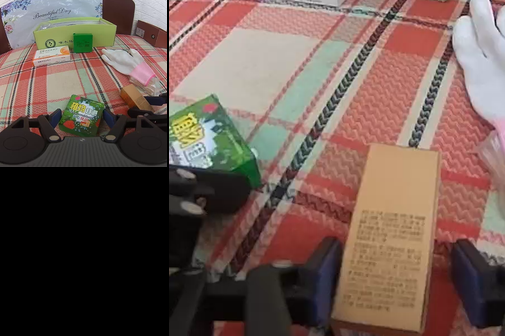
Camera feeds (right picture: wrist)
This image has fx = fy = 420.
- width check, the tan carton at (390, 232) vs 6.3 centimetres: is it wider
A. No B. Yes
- A
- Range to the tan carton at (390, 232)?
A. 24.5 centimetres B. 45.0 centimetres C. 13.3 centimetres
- C
